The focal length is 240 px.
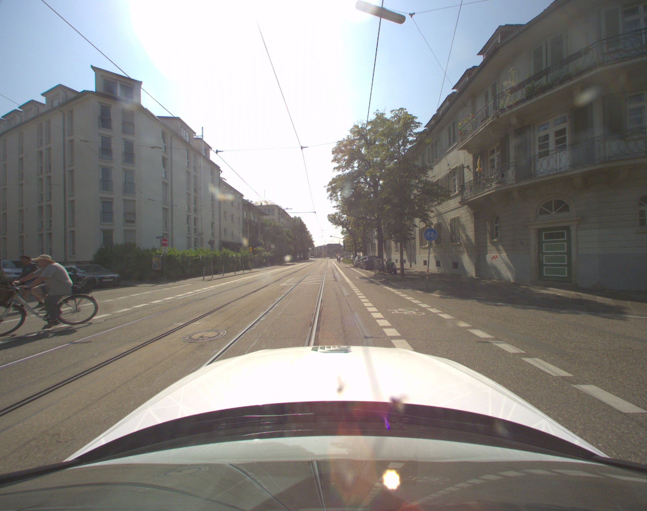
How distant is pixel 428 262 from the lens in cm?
2086

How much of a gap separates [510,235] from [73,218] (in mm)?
33435

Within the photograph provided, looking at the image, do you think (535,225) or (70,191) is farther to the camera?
(70,191)

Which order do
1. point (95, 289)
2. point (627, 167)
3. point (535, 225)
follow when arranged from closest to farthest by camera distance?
point (95, 289) → point (627, 167) → point (535, 225)

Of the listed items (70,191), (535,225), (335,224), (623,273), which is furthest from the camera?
(335,224)

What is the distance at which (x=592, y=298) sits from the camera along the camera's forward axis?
8003 mm

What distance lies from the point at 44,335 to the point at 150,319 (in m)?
1.85

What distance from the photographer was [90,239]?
808 inches

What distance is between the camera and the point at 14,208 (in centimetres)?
2588

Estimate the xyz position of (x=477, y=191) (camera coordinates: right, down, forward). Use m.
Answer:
(8.72, -3.59, 14.16)

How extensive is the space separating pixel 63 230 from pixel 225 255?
1382cm

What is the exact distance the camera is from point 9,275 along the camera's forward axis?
17.8 meters

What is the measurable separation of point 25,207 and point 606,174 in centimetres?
4438

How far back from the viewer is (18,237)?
25.6 m

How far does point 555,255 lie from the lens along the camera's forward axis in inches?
411

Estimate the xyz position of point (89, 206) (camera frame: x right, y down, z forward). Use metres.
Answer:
(-20.15, -3.94, 20.50)

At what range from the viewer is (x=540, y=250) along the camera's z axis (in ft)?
35.6

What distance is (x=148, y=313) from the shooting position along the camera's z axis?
279 inches

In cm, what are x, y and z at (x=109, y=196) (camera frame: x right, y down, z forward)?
(-1894, -492, 2100)

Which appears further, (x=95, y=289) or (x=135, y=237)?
(x=135, y=237)

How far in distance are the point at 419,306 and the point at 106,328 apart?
8.16 m

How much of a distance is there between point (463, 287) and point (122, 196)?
2730cm

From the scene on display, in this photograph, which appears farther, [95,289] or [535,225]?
[535,225]
